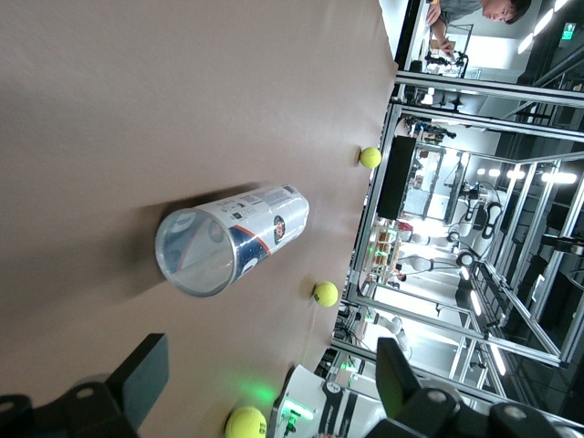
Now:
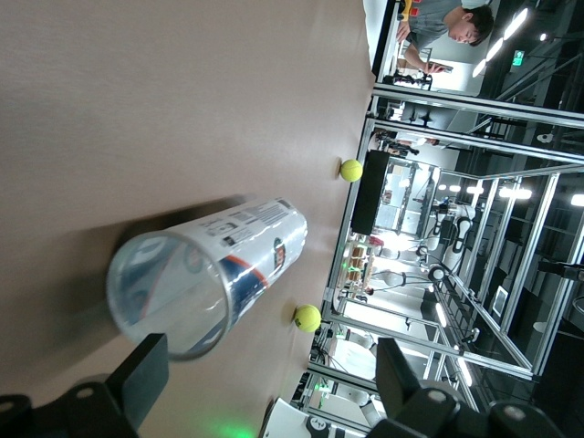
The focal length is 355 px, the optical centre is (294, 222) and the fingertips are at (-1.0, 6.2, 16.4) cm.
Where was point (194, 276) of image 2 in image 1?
[217, 244]
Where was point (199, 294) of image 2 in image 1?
[219, 256]
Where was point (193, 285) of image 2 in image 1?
[216, 250]
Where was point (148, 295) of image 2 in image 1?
[182, 254]
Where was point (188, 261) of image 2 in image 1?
[212, 232]
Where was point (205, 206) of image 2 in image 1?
[225, 191]
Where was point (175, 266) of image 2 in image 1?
[202, 235]
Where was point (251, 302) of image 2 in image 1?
[253, 261]
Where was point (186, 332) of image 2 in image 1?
[208, 280]
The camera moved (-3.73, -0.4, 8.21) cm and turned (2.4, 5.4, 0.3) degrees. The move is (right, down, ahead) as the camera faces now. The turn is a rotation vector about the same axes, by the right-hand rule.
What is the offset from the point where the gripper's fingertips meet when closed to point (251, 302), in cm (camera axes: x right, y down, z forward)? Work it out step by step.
In image 1: (253, 261)
Lens distortion: small
With the camera's turn undone = (253, 261) rotated by (-2.4, -5.4, -0.3) degrees = (219, 277)
Shift in x = 219 - 251 = -32 px
Pixels from centre = 219 - 294 = -75 px
Depth = (focal length * move right - pixels from centre * move ahead) / shift = (355 * (-3.73) - (-75) * 8.21) / (-32) = (-1324.15 - (-615.75)) / (-32) = -708.4 / (-32) = 22.1 cm
Right of the camera = (x - centre x) * depth / focal length = (251 - 294) * 22.1 / 355 = -2.7 cm
Down from the camera = (y - centre y) * depth / focal length = (302 - 222) * 22.1 / 355 = 5.0 cm
Offset = (right, down, depth) - fingertips = (-2.7, 5.0, 22.1) - (-1.0, 6.2, 16.4) = (-1.7, -1.2, 5.7) cm
Would closing now pinch that exact spot? no
